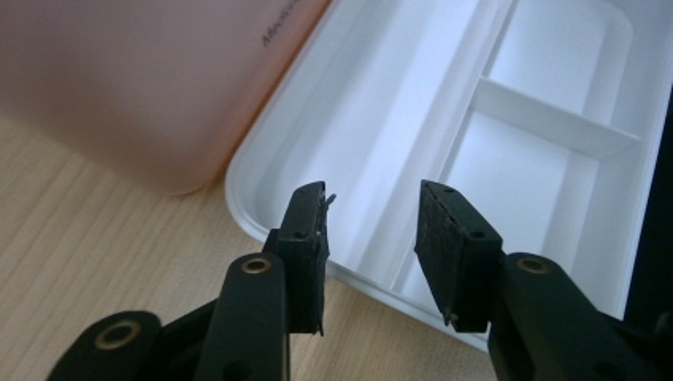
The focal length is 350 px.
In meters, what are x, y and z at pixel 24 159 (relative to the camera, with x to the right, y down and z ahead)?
(-0.157, -0.016, 0.172)

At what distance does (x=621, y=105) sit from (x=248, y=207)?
0.200m

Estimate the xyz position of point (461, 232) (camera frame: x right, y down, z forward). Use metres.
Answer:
(0.027, 0.009, 0.075)

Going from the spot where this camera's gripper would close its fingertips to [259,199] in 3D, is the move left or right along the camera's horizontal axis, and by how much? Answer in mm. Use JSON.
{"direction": "left", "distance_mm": 47}

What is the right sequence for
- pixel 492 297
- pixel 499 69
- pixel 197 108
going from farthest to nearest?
pixel 499 69 > pixel 197 108 > pixel 492 297

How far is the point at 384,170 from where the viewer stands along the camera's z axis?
172mm

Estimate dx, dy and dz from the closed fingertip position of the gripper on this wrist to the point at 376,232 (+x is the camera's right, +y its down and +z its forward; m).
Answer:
(0.009, 0.012, 0.050)

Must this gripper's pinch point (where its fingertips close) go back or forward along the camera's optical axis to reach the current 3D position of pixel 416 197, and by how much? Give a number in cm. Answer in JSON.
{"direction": "forward", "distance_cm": 5.5}

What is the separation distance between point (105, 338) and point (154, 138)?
0.086m

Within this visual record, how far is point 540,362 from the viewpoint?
0.170 feet

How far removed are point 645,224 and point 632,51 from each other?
0.333 feet

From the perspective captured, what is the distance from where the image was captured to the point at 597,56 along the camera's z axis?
196 mm

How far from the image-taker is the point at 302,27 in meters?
0.195

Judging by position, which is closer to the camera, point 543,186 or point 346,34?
point 543,186

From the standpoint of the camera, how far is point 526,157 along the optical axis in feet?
0.575

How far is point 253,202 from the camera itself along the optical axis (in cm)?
16.3

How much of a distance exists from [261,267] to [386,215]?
10.2 cm

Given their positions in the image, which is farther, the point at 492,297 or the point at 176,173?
the point at 176,173

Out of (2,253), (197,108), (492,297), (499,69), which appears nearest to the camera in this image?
(492,297)

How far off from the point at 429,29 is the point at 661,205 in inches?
5.93

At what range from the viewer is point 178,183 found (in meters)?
0.153

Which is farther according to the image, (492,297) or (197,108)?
(197,108)

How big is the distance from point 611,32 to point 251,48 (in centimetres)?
20.7

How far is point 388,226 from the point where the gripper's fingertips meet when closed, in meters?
0.053

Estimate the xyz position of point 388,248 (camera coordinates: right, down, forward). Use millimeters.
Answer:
(24, 27, 161)

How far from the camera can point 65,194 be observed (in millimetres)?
167

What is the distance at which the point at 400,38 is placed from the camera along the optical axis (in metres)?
0.198
